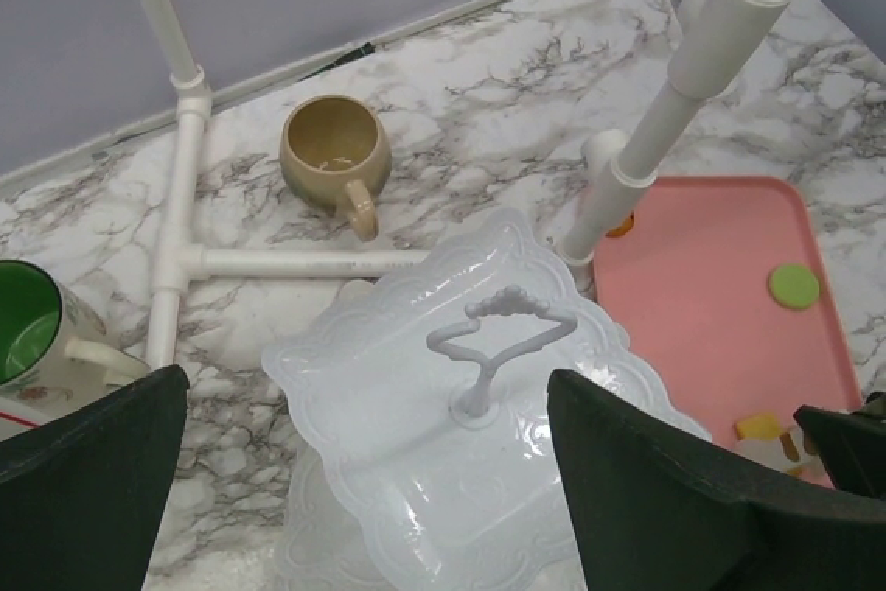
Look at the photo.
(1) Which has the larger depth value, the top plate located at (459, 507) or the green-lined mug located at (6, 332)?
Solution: the green-lined mug
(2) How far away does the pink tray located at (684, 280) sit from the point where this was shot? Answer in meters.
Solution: 0.578 m
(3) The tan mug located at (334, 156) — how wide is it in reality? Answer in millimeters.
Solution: 97 mm
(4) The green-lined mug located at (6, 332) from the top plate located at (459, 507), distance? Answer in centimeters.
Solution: 42.2 cm
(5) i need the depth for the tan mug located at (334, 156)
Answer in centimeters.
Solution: 58.7 cm
